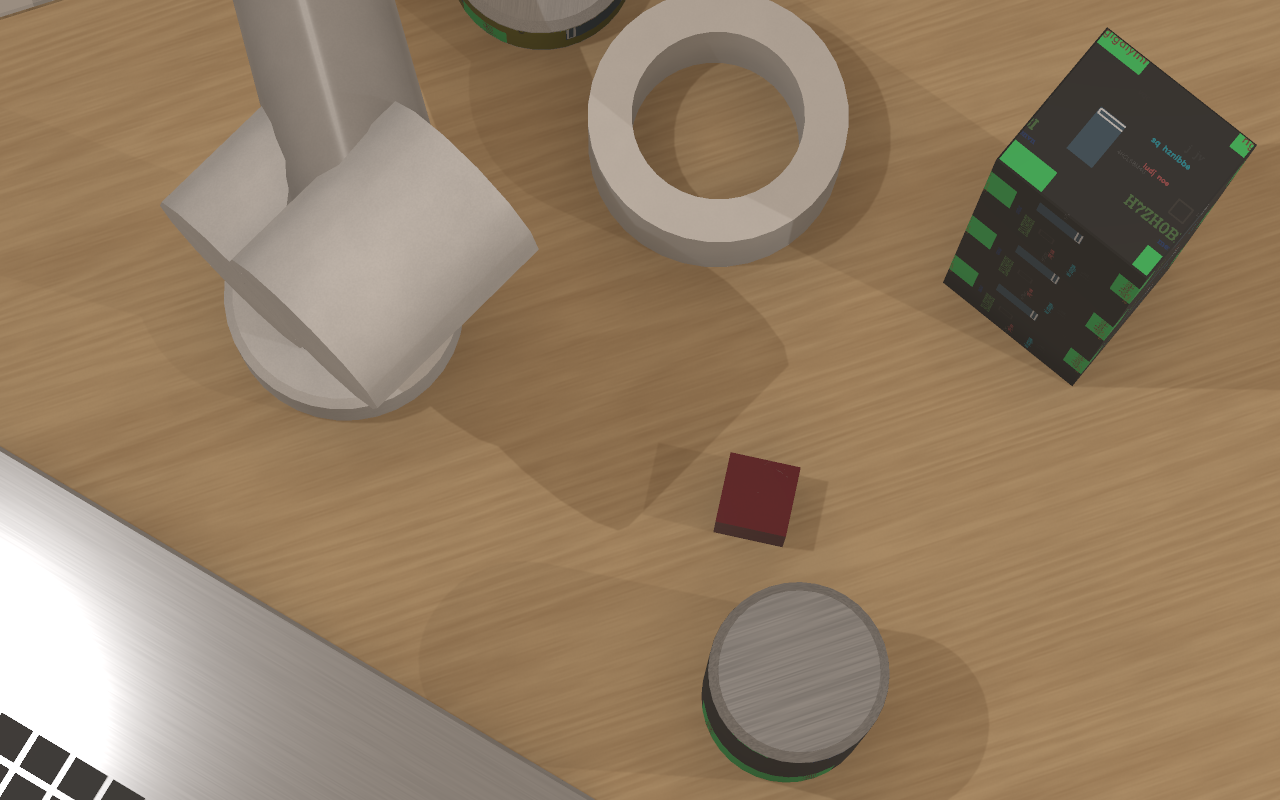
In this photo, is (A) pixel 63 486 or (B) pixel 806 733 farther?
(A) pixel 63 486

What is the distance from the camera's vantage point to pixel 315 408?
149.9cm

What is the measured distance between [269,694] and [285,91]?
1.010 feet

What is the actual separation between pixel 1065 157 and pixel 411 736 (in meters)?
0.391

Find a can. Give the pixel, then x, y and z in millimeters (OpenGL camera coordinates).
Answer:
[794, 681], at (63, -114, -1394)

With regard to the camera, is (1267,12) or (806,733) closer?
(806,733)

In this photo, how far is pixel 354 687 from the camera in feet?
4.888

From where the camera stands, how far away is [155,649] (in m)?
1.492

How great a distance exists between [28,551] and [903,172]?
0.424 metres

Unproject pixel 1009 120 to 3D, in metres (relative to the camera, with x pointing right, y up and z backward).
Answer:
(0.167, 0.126, -1.552)

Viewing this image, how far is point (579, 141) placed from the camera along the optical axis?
154.9cm

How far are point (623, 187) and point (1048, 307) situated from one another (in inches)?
7.61

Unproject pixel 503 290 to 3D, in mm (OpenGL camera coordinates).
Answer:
(-61, 49, -1536)

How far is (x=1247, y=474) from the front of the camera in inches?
59.96

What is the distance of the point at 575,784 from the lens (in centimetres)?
149.5

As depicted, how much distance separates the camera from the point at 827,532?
4.975ft

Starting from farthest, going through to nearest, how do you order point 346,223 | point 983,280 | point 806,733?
point 983,280, point 806,733, point 346,223

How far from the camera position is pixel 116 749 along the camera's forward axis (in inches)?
58.42
